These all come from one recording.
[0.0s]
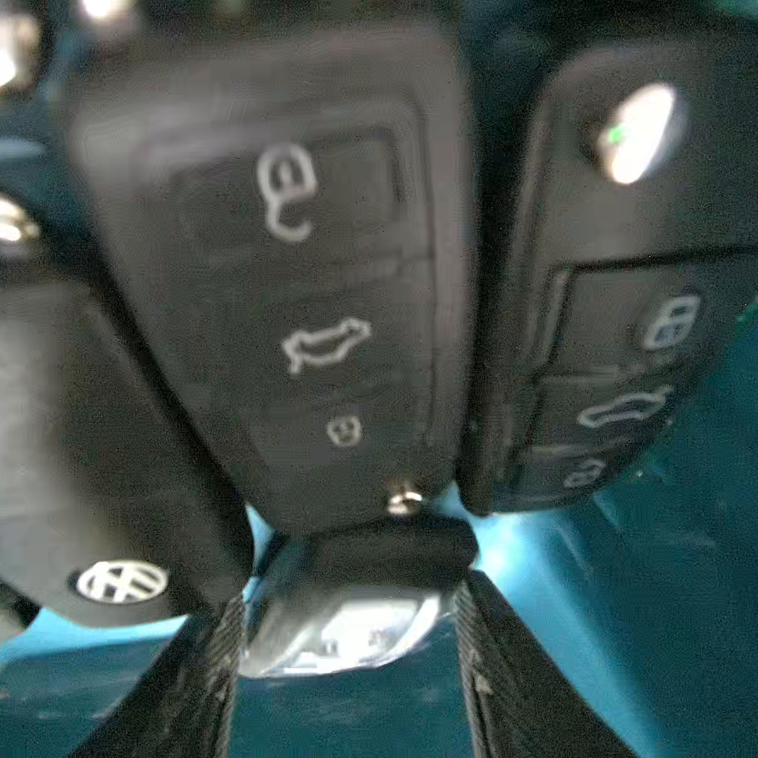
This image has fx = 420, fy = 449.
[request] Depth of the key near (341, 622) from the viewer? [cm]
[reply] around 7.0 cm
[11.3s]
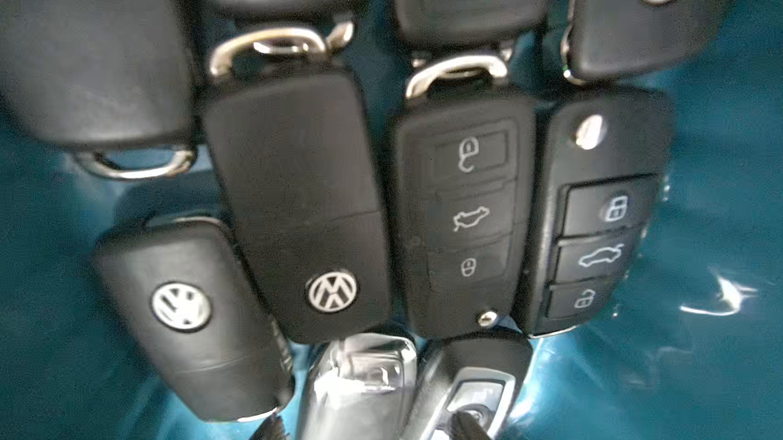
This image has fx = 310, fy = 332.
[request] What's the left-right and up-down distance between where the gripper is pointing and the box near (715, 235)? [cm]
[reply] 8.1 cm right, then 6.1 cm up
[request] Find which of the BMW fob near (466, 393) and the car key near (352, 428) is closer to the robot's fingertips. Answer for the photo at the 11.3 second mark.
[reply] the car key
